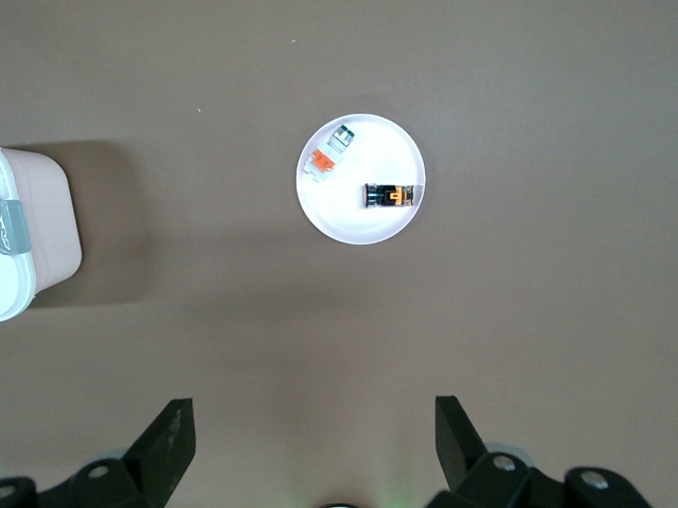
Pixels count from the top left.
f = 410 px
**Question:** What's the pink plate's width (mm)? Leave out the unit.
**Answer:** 186

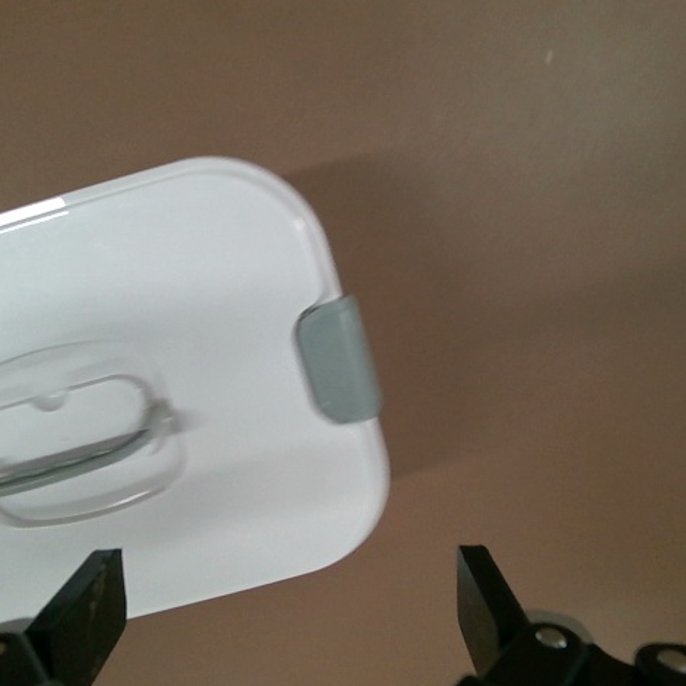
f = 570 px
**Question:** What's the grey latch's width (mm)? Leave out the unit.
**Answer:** 36

